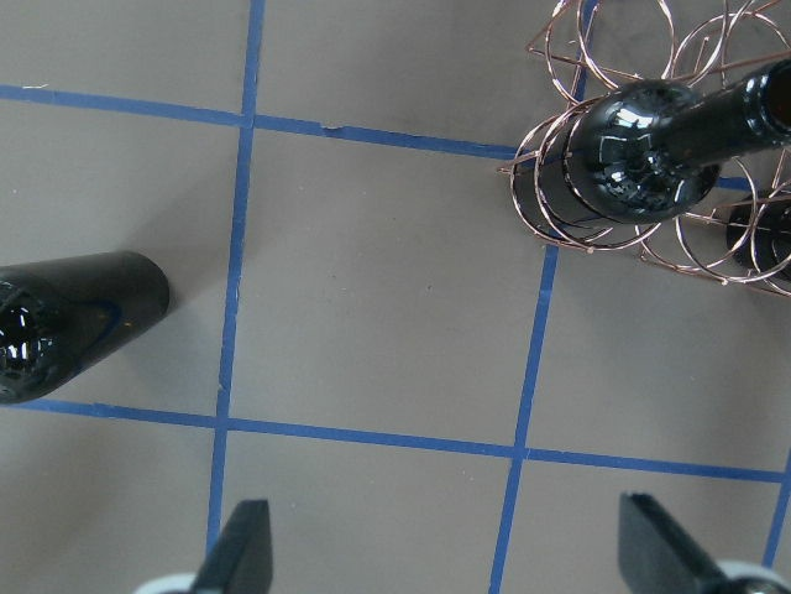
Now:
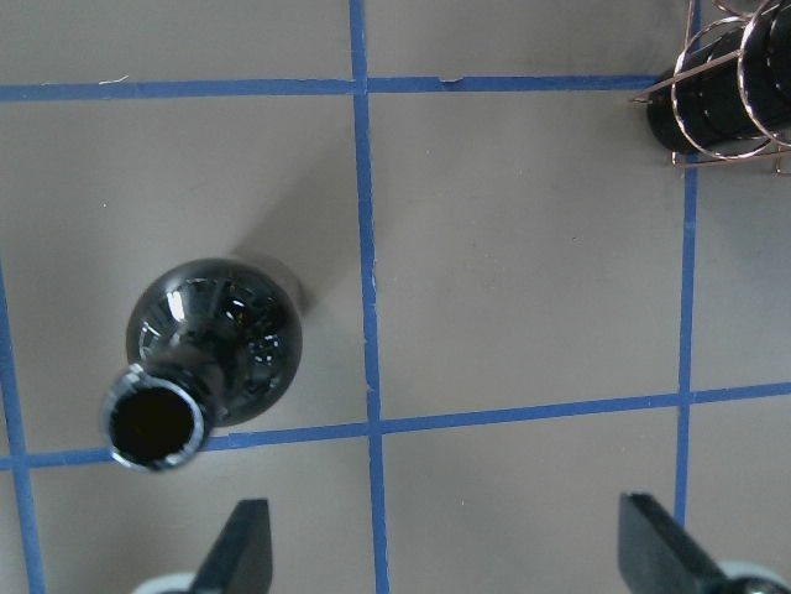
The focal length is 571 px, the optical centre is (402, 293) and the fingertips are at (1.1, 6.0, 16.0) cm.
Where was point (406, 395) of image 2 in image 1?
[253, 399]
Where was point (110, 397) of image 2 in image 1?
out of view
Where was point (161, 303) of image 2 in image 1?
out of view
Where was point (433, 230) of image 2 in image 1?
[297, 258]
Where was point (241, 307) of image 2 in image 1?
[23, 311]
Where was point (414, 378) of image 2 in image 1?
[263, 385]
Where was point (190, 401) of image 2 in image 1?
out of view
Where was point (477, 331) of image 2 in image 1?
[327, 354]
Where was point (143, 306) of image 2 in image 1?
out of view
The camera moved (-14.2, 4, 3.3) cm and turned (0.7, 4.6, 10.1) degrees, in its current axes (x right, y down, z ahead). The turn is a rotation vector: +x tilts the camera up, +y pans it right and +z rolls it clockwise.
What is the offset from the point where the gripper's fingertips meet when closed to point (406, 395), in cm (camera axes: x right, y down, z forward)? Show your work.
Same point in image 1: (253, 399)
Lens distortion: small
Corrected for the turn = (253, 399) rotated by (-0.7, -4.6, -10.1) degrees = (225, 438)
Disparity in x = 225 - 406 = -181 px
Pixels from centre = 225 - 402 = -177 px
Depth = (focal length * move right - pixels from centre * move ahead) / disparity = (571 * (-14.2) - (-177) * 3.3) / (-181) = (-8108.2 - (-584.1)) / (-181) = -7524.1 / (-181) = 41.6 cm
Right of the camera = (x - centre x) * depth / focal length = (406 - 402) * 41.6 / 571 = 0.3 cm
Down from the camera = (y - centre y) * depth / focal length = (395 - 293) * 41.6 / 571 = 7.4 cm
Offset = (right, down, depth) - fingertips = (0.3, 7.4, 41.6) - (1.1, 6.0, 16.0) = (-0.8, 1.4, 25.6) cm
Between the fingers? no
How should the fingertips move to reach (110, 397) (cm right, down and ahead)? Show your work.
Same point in image 1: out of view, so can't triangulate
Depth by eye ~ 14.7 cm
Right of the camera = (x - centre x) * depth / focal length = (110 - 402) * 14.7 / 571 = -7.5 cm
Down from the camera = (y - centre y) * depth / focal length = (397 - 293) * 14.7 / 571 = 2.7 cm
Offset = (right, down, depth) - fingertips = (-7.5, 2.7, 14.7) - (1.1, 6.0, 16.0) = (-8.6, -3.3, -1.3) cm
Between the fingers? no
